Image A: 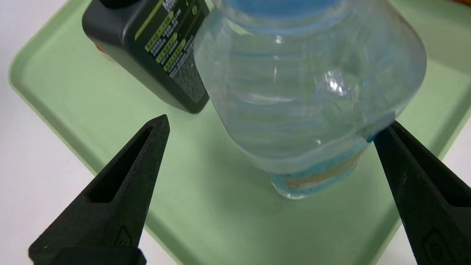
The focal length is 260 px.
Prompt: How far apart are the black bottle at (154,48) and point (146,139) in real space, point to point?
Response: My estimate is 2.7 inches.

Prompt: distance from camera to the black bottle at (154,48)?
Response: 5.9 inches, roughly.

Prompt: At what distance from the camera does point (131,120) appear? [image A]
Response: It's 9.5 inches away.

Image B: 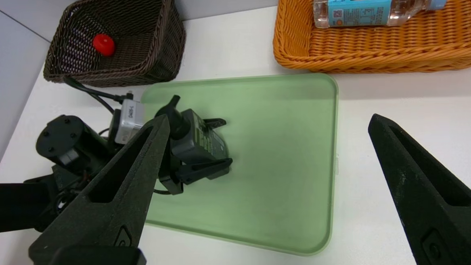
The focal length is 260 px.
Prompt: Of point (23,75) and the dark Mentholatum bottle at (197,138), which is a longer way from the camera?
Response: Point (23,75) is deeper.

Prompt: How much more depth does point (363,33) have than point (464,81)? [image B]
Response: Close to 2.6 inches.

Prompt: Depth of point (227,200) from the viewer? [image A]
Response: Roughly 7.7 inches from the viewpoint.

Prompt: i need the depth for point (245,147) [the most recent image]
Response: I'd estimate 16.8 inches.

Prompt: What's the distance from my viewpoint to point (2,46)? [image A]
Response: It's roughly 12.9 inches from the lens.

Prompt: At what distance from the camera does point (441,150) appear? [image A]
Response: 6.4 inches from the camera.

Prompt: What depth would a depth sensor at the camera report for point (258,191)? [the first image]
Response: Roughly 7.5 inches from the viewpoint.

